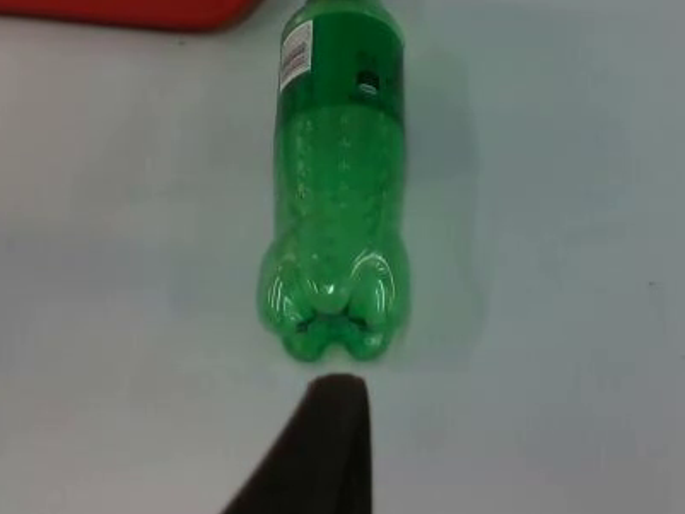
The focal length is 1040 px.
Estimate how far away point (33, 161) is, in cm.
51.2
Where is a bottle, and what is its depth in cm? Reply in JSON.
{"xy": [335, 270], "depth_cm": 40.7}
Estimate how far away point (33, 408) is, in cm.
42.8
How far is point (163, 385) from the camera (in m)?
0.43
